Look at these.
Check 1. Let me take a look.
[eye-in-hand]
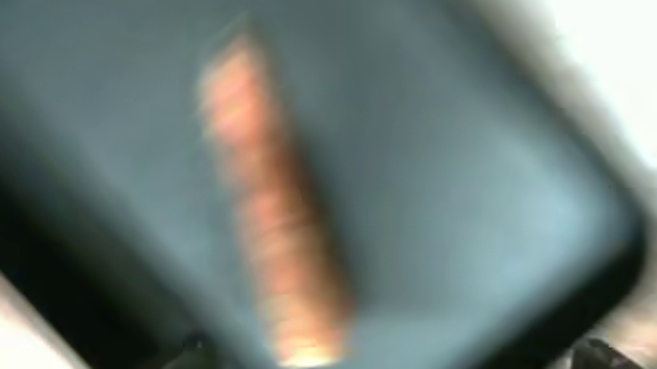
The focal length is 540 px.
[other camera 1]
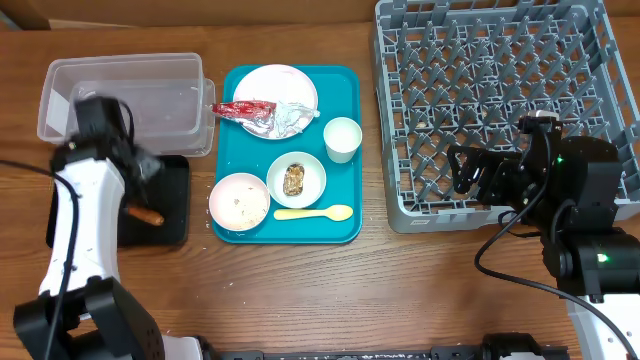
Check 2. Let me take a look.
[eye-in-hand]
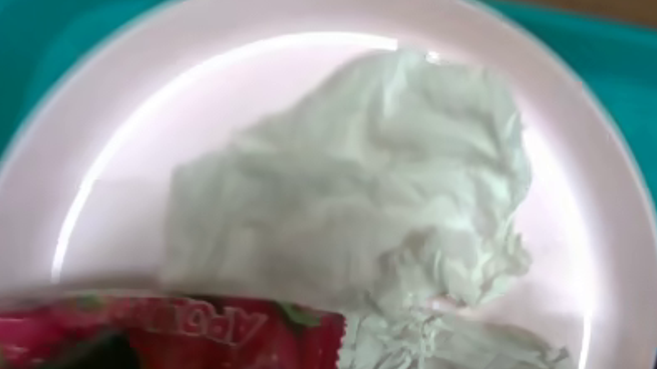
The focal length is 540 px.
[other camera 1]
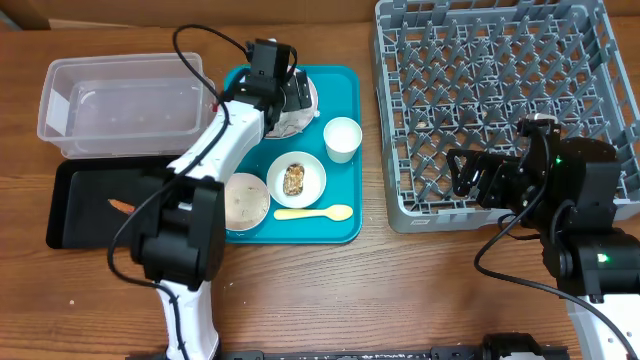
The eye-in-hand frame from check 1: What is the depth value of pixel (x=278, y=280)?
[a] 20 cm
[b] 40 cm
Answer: [a] 20 cm
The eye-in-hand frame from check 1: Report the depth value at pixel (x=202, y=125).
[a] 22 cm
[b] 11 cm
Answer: [a] 22 cm
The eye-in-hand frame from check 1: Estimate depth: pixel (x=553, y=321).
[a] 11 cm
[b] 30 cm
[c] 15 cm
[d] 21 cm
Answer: [d] 21 cm
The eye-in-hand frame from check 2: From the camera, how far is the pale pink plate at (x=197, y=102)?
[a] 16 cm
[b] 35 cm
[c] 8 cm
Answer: [a] 16 cm
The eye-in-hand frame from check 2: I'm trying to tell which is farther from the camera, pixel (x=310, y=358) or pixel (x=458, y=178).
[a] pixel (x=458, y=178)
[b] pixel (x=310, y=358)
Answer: [a] pixel (x=458, y=178)
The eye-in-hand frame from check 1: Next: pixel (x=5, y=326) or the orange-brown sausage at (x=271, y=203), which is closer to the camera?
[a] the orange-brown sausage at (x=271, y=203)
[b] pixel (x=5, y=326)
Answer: [a] the orange-brown sausage at (x=271, y=203)
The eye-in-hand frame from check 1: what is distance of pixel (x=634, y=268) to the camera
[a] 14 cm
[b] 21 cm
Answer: [b] 21 cm
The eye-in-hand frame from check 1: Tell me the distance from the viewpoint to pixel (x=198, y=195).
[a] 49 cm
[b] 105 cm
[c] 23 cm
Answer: [c] 23 cm
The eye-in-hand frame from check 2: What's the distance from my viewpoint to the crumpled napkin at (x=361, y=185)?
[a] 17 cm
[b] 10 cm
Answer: [a] 17 cm
